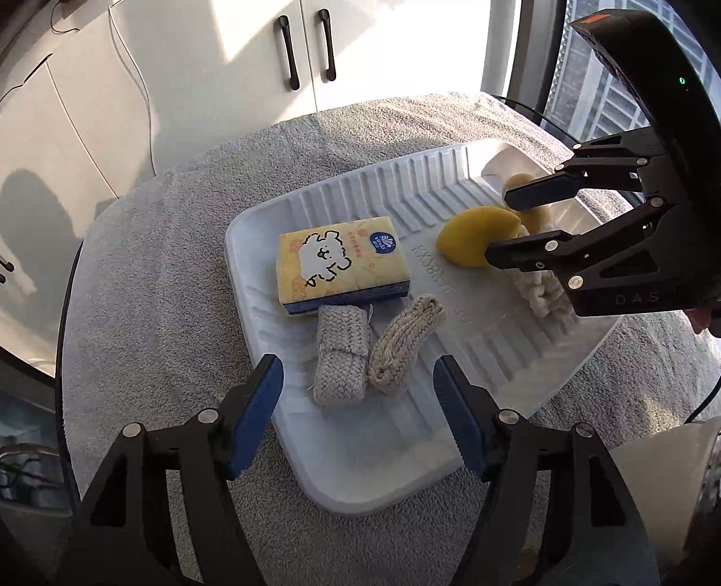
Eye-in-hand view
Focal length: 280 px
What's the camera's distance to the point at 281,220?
The estimated depth of the point at 281,220 from the camera is 19.4 cm.
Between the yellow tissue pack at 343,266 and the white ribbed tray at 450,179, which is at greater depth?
Of the yellow tissue pack at 343,266 and the white ribbed tray at 450,179, the more distant from the viewpoint is the white ribbed tray.
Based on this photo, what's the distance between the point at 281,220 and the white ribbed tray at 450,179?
The white ribbed tray at 450,179 lies at a distance from the point at 281,220 of about 15.2 cm.
